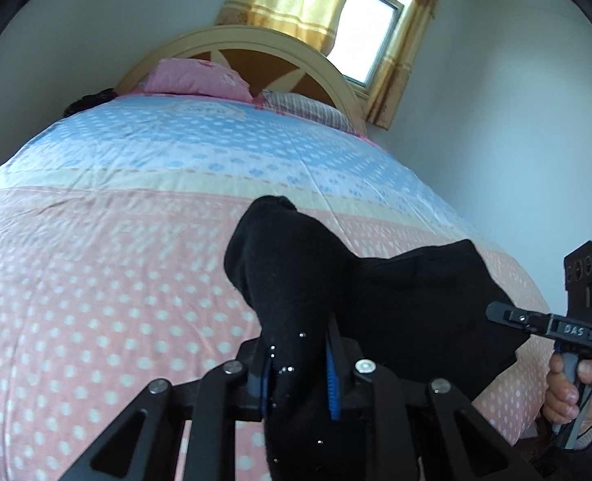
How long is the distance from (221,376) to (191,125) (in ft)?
2.427

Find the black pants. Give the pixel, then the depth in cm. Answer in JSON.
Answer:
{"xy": [408, 304], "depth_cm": 15.9}

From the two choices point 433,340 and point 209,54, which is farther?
point 209,54

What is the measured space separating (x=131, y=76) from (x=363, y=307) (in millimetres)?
1965

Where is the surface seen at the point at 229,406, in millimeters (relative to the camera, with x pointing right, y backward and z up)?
(-20, -59, -48)

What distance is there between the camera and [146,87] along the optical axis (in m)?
0.976

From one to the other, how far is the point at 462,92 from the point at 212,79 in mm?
1996

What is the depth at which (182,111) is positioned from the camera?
76.2 centimetres

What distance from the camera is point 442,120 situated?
177.4 centimetres

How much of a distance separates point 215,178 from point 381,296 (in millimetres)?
329

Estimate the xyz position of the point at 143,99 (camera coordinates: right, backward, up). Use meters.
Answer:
(-0.678, -0.824, 0.641)

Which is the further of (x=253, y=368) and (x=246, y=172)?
(x=246, y=172)

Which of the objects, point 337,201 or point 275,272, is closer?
point 275,272

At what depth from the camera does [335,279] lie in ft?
0.429

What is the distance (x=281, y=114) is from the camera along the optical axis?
1.196 metres

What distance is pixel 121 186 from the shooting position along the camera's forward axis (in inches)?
11.63

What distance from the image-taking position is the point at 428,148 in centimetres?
194.6

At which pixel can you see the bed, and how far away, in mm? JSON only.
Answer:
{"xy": [103, 264], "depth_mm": 191}

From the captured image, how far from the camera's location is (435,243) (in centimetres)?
48.5
